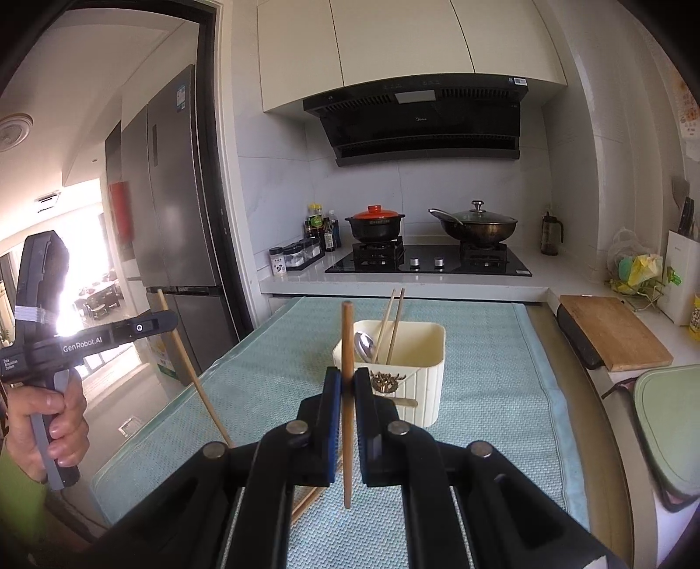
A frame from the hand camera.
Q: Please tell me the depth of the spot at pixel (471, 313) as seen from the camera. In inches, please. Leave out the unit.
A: 27.3
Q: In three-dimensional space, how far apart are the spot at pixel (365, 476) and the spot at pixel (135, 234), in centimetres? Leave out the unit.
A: 180.2
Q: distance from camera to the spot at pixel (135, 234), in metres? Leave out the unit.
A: 1.231
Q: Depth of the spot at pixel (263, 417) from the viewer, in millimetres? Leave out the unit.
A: 446
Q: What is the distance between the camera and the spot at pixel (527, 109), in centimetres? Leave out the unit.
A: 81.4
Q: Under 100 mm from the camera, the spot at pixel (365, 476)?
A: yes
